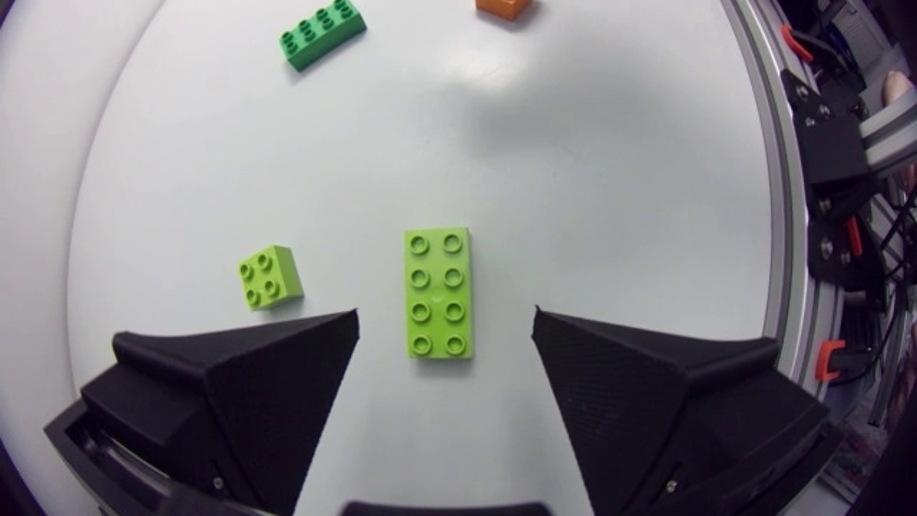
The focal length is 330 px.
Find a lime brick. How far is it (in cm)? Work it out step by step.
Location: (437, 248)
Edge pixels: (436, 228), (440, 357)
Apparent size = sqrt((440 - 436)^2 + (357 - 228)^2) = 129 px
Physical size ≈ 6.2 cm
Depth = focal length * physical size / apparent size = 330 * 6.2 / 129 = 15.9 cm
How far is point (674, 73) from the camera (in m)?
0.17
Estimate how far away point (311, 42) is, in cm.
19.2
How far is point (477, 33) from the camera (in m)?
0.19
